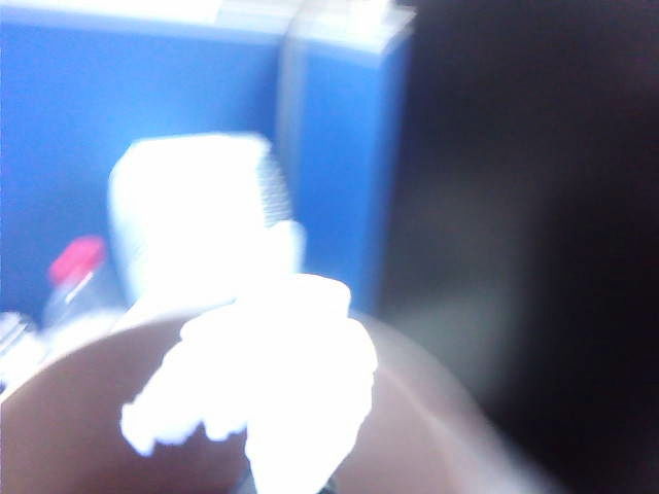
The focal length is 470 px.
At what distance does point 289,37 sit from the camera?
2.120ft

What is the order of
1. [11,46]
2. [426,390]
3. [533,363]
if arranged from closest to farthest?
[426,390] < [533,363] < [11,46]

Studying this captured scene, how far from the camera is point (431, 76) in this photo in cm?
33.6

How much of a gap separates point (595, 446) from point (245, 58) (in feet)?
1.960

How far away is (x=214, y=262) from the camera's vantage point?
1.688 ft

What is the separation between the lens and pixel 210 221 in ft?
1.694

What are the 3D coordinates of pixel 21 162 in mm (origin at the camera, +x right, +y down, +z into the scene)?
(-363, -96, 543)

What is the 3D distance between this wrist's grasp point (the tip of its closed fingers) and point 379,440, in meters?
0.186

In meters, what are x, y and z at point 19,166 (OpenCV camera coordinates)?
(-0.366, -0.092, 0.543)

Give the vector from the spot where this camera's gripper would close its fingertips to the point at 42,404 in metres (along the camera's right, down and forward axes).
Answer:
(-0.123, 0.035, 0.115)

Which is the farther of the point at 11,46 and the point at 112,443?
the point at 11,46

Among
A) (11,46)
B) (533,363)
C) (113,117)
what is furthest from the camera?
(113,117)

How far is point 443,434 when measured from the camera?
0.721 ft

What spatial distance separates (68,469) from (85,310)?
0.276 metres

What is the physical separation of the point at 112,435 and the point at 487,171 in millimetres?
269

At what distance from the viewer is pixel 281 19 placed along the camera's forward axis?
65.7 cm

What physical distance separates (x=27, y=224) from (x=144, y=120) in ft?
0.626

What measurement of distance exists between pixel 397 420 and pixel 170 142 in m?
0.520

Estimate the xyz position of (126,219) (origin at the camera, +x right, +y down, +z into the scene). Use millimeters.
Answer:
(-258, -32, 580)

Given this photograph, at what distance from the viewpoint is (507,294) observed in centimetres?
31.8

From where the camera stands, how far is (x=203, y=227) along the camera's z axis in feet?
1.680

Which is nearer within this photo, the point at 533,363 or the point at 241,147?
the point at 533,363

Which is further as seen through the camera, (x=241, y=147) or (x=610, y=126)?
(x=241, y=147)

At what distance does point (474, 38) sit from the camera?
29.8 centimetres

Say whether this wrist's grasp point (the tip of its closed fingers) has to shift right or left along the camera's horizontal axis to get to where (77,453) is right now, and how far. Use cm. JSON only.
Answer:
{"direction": "left", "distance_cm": 11.7}

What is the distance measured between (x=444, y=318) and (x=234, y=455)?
0.185 metres

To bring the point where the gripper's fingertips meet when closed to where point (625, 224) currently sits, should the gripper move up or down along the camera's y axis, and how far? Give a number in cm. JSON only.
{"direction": "up", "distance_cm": 4.8}
